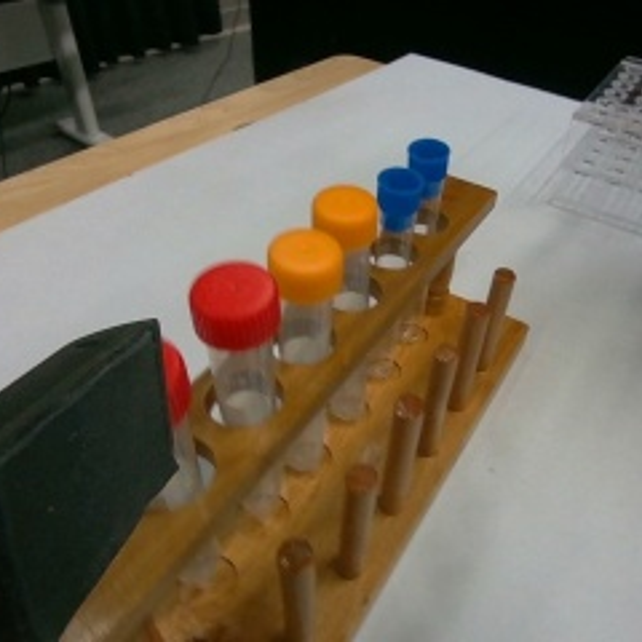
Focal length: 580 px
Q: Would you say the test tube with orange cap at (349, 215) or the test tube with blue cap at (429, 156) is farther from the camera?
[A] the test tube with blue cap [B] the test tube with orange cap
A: [A] the test tube with blue cap
